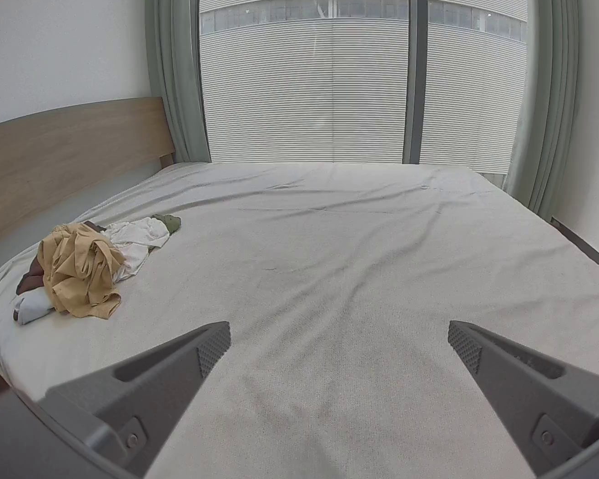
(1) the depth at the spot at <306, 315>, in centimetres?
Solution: 42 centimetres
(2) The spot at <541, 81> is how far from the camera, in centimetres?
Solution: 71 centimetres
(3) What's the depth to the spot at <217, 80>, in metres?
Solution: 1.32 metres
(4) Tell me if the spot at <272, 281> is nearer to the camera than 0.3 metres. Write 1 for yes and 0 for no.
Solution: 0
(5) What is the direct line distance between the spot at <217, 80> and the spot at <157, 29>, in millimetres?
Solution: 546 millimetres
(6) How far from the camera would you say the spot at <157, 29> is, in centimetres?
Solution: 104 centimetres
